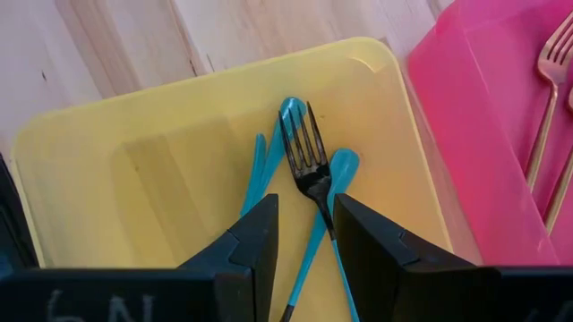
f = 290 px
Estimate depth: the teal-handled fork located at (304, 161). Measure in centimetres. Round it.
20 centimeters.

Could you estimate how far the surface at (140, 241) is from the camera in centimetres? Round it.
19 centimeters.

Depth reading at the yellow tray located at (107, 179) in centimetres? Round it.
19 centimeters.

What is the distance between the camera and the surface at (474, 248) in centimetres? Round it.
22 centimeters.

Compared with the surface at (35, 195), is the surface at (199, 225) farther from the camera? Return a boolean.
True

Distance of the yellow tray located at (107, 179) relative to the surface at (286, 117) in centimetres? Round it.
13 centimeters.

